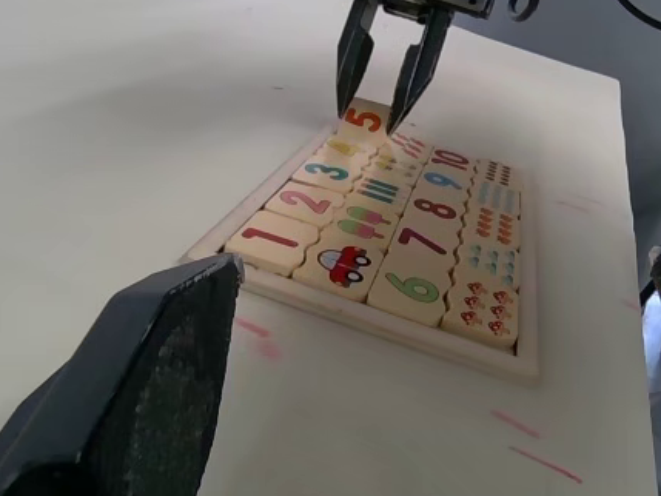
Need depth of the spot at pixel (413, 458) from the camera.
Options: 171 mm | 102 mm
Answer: 171 mm
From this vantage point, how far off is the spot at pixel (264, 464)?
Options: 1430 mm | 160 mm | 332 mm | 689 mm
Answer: 160 mm
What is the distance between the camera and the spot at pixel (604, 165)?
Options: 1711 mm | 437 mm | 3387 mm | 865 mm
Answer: 437 mm
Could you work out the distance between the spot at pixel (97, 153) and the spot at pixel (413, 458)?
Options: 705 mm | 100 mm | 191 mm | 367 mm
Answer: 191 mm
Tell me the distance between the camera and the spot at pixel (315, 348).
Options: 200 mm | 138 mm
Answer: 200 mm
